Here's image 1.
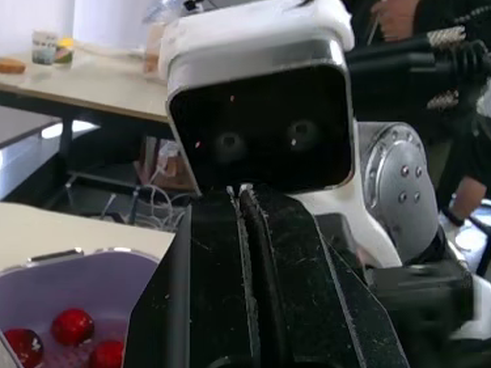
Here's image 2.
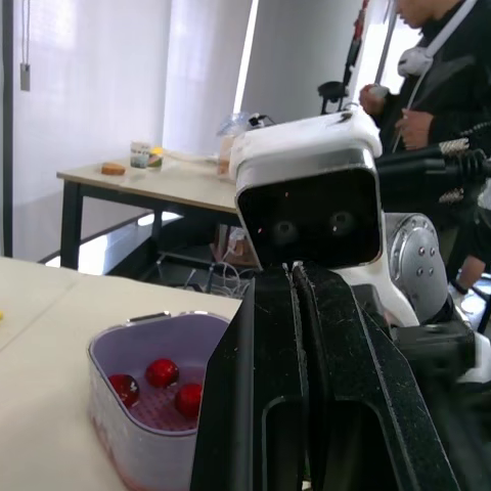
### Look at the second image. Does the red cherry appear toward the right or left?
Left.

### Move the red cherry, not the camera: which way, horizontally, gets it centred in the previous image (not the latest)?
Right.

